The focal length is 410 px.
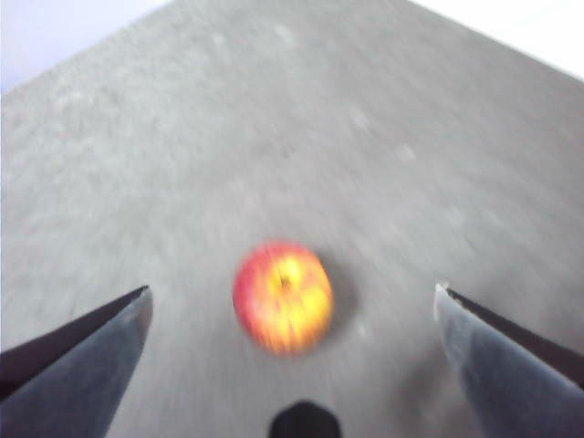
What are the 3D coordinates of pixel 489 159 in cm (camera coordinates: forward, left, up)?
(38.8, -17.9, 5.5)

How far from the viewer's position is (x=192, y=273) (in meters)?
0.365

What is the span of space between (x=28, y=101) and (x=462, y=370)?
587mm

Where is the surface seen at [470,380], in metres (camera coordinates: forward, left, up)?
(0.113, -0.047, -0.045)

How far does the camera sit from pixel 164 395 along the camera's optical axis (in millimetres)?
314

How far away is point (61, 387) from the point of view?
0.279 feet

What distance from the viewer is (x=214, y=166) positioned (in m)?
0.428

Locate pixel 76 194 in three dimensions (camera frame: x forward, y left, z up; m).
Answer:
(0.427, 0.230, 0.024)

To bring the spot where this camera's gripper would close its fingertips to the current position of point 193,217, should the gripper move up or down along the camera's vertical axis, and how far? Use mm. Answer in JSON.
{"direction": "up", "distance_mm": 26}

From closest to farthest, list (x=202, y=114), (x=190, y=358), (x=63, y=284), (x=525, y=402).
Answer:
1. (x=525, y=402)
2. (x=190, y=358)
3. (x=63, y=284)
4. (x=202, y=114)

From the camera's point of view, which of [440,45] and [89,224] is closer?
[89,224]

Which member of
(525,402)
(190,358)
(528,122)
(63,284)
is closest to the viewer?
(525,402)

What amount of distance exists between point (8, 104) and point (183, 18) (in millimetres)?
252

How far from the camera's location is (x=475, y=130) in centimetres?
40.9

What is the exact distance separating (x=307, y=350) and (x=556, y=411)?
0.816 ft

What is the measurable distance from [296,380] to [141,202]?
0.232 m

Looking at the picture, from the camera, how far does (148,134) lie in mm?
463

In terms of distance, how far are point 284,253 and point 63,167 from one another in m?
0.309

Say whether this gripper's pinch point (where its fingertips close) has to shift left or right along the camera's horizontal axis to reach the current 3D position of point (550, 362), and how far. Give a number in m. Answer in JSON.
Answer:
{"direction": "right", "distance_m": 0.053}

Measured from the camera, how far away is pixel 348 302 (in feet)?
1.099

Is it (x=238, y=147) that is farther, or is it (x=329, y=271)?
(x=238, y=147)

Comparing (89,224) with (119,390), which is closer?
(119,390)

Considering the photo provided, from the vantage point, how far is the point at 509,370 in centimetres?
9.7

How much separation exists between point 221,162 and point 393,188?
0.178 m

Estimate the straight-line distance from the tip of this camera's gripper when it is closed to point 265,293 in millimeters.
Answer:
142

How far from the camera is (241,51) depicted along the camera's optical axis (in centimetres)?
52.1

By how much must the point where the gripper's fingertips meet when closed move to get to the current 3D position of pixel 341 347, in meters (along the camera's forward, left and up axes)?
(0.183, -0.033, -0.074)
